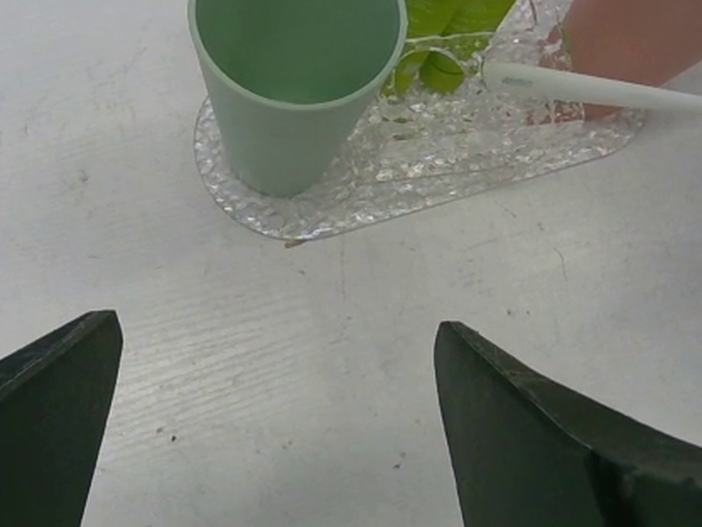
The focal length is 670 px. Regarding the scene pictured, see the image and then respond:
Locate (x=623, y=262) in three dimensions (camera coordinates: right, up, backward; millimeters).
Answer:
(161, 1, -407)

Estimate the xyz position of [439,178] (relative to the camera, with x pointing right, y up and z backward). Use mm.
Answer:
(52, 50, -397)

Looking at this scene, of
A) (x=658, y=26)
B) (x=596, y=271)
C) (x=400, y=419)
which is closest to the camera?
(x=658, y=26)

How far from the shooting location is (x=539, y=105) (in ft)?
1.379

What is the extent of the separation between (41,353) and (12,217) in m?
0.274

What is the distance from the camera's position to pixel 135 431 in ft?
1.099

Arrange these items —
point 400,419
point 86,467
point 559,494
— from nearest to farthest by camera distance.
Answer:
point 559,494 < point 86,467 < point 400,419

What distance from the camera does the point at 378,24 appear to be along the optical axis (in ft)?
0.949

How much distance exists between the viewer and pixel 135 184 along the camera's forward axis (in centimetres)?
36.6

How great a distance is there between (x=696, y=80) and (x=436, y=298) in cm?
23.5

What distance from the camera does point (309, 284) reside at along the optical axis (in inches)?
14.56

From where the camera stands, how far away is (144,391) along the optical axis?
0.341 meters

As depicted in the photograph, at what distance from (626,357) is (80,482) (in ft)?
1.120

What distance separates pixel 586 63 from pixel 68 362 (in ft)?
1.123

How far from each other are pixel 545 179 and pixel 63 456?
0.352 m

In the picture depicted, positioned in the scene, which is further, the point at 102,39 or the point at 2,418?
the point at 102,39

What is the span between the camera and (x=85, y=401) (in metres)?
0.125

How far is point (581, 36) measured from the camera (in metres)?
0.368

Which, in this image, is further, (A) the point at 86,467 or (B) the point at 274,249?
(B) the point at 274,249

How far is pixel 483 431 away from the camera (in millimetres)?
112

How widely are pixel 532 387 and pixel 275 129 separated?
191 millimetres

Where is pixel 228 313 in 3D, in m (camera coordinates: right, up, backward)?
(-0.067, -0.027, -0.358)

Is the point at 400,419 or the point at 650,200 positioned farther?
the point at 650,200
